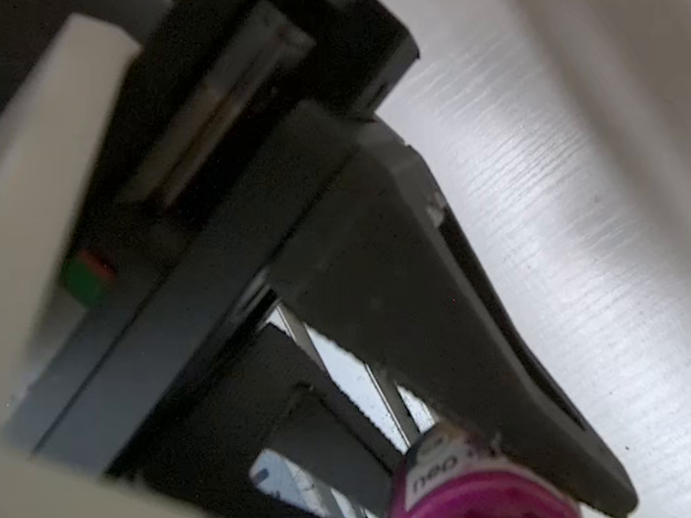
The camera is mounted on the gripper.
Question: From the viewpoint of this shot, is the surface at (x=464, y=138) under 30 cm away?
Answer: Yep

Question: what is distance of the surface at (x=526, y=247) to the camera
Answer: Around 22.4 cm

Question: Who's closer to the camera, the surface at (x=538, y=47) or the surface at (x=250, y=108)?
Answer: The surface at (x=250, y=108)

